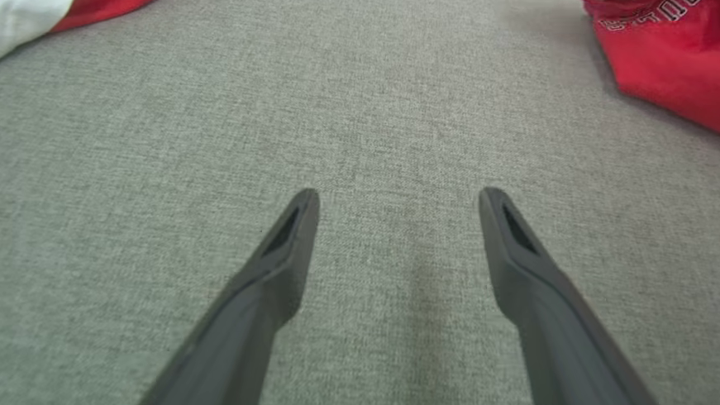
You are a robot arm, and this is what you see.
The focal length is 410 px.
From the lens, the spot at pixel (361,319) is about 12.3 cm away.
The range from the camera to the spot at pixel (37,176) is 13.9 cm.
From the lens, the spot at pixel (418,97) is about 18.1 cm away.
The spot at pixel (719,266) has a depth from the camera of 14.4 cm.
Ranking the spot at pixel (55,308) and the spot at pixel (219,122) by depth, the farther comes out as the spot at pixel (219,122).
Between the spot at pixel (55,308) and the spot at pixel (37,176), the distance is 5.0 cm.
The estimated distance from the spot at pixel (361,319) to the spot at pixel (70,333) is 8.1 cm.
